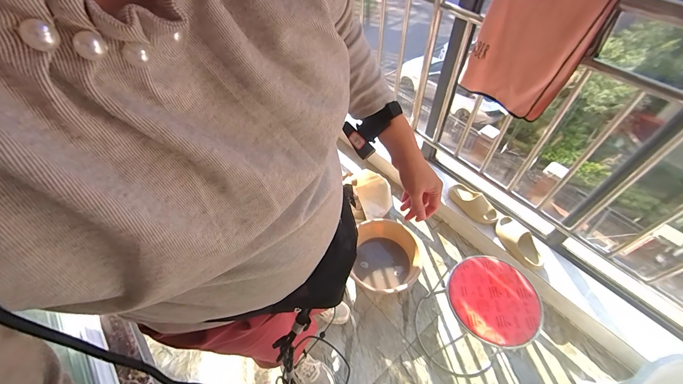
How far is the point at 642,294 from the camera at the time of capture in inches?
44.28

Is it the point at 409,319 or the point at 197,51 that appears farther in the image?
the point at 409,319

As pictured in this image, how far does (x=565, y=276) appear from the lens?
49.40 inches

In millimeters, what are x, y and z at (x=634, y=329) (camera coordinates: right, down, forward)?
(1078, 508, 1095)

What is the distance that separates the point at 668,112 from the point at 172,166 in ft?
6.947

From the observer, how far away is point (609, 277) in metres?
1.209

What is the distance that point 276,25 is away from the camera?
0.607 feet

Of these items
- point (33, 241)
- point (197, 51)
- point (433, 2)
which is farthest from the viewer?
point (433, 2)

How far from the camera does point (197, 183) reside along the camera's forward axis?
0.620 feet

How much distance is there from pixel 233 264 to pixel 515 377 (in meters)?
1.316

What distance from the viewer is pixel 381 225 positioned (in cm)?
152.8

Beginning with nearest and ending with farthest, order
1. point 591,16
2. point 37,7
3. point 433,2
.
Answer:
point 37,7
point 591,16
point 433,2

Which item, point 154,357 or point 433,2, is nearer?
point 433,2

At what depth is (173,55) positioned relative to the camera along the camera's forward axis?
0.172 metres

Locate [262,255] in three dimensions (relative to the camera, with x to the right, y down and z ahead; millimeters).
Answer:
(-83, 67, 312)

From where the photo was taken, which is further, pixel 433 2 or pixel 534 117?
pixel 433 2

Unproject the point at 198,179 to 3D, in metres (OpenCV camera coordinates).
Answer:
(-0.091, -0.008, 0.189)

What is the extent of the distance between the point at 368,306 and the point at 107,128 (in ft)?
4.366

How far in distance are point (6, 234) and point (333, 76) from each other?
0.698 feet

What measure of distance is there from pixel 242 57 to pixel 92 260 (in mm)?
145

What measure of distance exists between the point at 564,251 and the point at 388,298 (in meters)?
0.802

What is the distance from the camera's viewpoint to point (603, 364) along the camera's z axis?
1126 millimetres

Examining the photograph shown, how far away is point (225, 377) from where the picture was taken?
1192 mm
